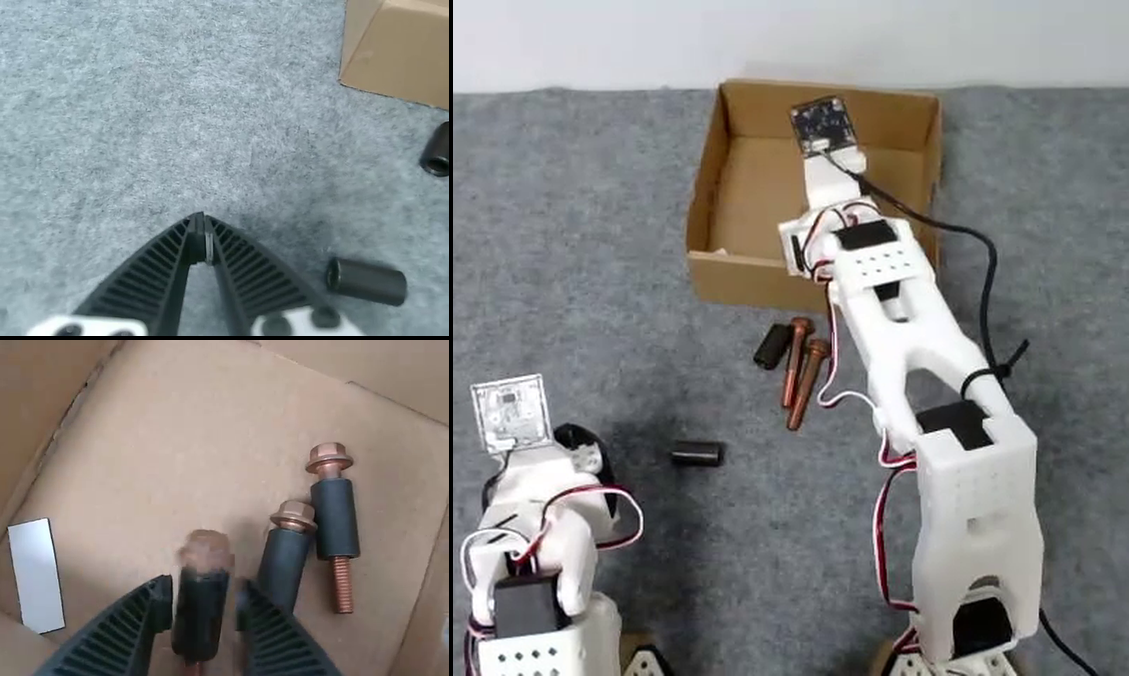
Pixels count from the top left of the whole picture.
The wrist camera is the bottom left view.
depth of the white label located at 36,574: 15.7 cm
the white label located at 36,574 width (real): 1.8 cm
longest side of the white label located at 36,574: 5.0 cm
